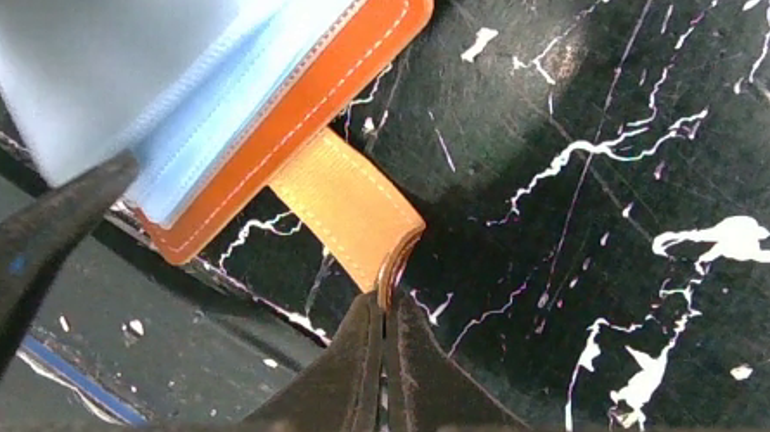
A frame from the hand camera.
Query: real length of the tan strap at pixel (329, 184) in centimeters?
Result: ~3.6 cm
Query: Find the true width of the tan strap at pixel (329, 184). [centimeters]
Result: ~2.1 cm
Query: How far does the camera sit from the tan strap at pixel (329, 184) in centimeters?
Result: ~15.8 cm
